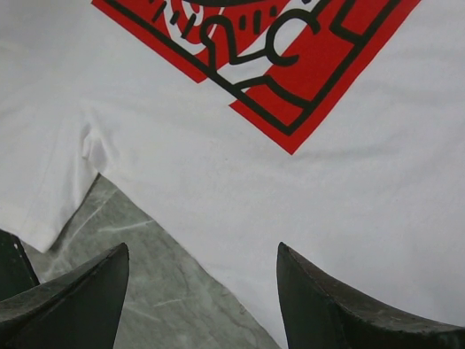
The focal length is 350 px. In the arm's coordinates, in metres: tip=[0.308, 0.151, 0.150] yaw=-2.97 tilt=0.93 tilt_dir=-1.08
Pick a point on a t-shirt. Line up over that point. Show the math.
T-shirt: at (319, 126)
Where the gripper would land: (276, 233)
Gap right in the picture ≈ 0.033 m
Gap up in the picture ≈ 0.081 m
Picture right, in the arm's axes = (cos(yaw), sin(yaw)) = (cos(-2.97), sin(-2.97)) = (-0.985, -0.171)
Picture up, in the arm's axes = (-sin(yaw), cos(yaw)) = (0.171, -0.985)
Move = gap right * picture right + gap up * picture up = 0.033 * (-0.985, -0.171) + 0.081 * (0.171, -0.985) = (-0.019, -0.085) m
New position = tip + move = (0.308, 0.151) + (-0.019, -0.085) = (0.289, 0.066) m
Length of the move = sqrt((-0.019)^2 + (-0.085)^2) = 0.087 m
Lined up already (within 0.02 m)? 0.087 >= 0.02, so no
